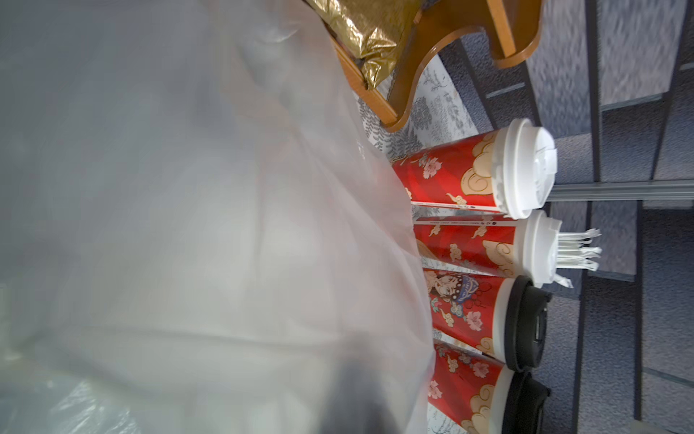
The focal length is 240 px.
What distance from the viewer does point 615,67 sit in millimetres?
403

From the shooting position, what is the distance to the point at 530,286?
24.0cm

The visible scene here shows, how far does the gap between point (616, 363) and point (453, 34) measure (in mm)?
730

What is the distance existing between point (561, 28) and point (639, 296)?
0.57 meters

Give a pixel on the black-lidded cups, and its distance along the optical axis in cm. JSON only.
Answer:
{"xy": [472, 315], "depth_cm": 25.0}

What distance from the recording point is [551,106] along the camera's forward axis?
0.50 m

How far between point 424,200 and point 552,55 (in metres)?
0.37

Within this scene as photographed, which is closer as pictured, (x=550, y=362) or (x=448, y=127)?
(x=448, y=127)

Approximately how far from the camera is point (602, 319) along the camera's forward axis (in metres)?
0.58

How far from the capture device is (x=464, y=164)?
0.785ft

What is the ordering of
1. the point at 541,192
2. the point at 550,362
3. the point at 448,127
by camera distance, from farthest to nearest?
1. the point at 550,362
2. the point at 448,127
3. the point at 541,192

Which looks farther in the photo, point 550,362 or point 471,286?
point 550,362

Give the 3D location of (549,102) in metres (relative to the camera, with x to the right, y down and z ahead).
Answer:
(0.402, -0.214, 0.492)

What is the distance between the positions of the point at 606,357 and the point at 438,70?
698mm

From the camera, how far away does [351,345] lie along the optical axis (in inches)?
6.35

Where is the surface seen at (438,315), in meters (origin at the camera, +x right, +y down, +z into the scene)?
(0.101, 0.107, 0.281)

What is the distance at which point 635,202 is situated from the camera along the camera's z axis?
0.61m

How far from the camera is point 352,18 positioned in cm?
22.7
